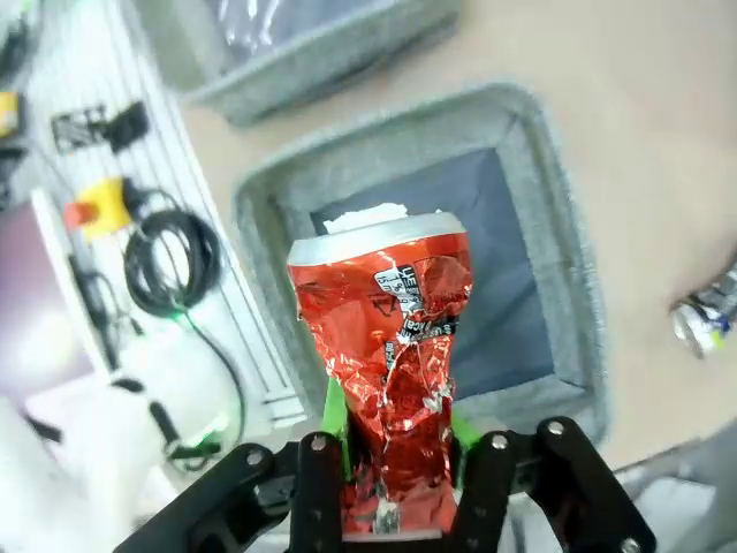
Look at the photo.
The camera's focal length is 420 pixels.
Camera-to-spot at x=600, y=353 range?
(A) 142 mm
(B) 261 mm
(B) 261 mm
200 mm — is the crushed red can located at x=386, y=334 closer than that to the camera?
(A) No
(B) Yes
(B) Yes
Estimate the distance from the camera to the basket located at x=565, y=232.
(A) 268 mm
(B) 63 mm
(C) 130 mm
(A) 268 mm
